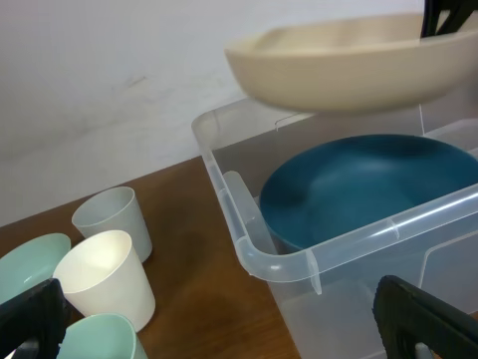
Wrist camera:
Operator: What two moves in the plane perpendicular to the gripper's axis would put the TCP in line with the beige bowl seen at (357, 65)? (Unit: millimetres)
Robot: 79 right; 49 up
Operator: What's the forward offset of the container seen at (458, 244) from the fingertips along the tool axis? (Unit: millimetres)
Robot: 77
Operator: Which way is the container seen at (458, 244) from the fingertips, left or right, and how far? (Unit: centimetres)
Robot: 13.4 right
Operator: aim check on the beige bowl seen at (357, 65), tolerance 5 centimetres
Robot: nope
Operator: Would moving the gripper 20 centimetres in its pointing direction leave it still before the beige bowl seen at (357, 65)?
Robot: nope
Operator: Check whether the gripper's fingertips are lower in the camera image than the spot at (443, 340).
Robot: nope
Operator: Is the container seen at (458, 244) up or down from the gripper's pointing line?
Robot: down
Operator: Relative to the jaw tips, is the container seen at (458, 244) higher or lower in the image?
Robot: higher
